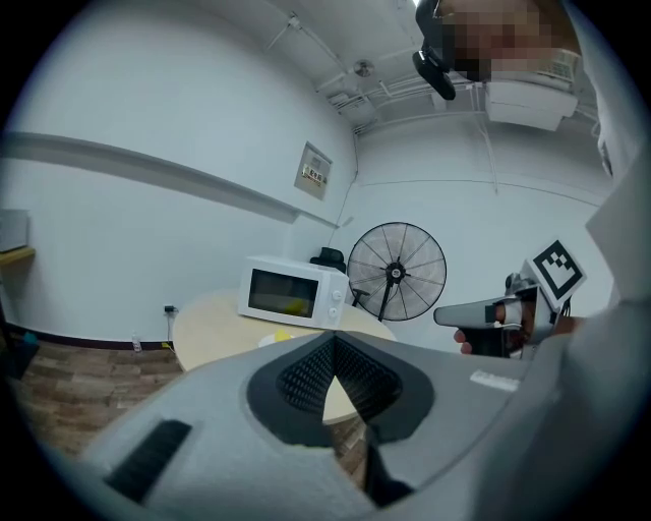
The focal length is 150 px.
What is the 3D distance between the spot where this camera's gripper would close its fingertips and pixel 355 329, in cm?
67.8

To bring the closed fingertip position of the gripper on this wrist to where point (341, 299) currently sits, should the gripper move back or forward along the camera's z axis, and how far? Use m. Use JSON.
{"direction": "forward", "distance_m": 0.517}

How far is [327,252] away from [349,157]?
1.46 m

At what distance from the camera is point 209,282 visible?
1.14 metres

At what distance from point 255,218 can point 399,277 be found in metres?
1.40

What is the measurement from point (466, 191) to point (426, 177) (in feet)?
1.57

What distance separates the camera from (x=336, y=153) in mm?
1809

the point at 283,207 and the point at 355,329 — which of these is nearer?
the point at 355,329

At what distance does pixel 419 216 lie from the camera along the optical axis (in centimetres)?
153.1

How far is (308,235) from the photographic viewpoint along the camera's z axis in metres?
1.80

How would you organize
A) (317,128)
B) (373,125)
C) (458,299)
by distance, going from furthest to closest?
(373,125)
(317,128)
(458,299)

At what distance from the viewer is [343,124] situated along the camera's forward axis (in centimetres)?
180.7

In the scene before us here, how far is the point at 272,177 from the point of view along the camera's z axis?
1268 mm

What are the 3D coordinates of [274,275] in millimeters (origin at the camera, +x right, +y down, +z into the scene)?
(-219, 73, 592)

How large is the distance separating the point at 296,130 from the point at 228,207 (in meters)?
1.05

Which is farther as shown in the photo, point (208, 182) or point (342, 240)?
point (342, 240)

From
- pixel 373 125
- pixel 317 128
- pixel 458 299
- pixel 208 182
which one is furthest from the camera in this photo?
pixel 373 125

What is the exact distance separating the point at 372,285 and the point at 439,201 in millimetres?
1187

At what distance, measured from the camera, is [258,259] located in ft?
1.91

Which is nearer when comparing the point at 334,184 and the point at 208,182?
the point at 208,182

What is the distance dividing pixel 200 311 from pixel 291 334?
393mm

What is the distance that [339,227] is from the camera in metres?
2.14

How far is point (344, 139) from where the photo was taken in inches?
73.85

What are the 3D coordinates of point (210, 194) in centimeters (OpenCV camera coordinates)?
(-98.3, -51.6, 103.5)

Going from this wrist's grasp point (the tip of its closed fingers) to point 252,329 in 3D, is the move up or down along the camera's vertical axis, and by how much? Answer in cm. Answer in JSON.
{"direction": "down", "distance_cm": 22.2}

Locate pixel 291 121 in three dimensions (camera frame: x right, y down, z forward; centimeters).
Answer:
(-38.4, -139.9, 125.5)

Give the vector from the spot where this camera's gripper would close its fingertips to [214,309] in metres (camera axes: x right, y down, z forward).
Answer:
(-0.507, 0.177, 0.449)
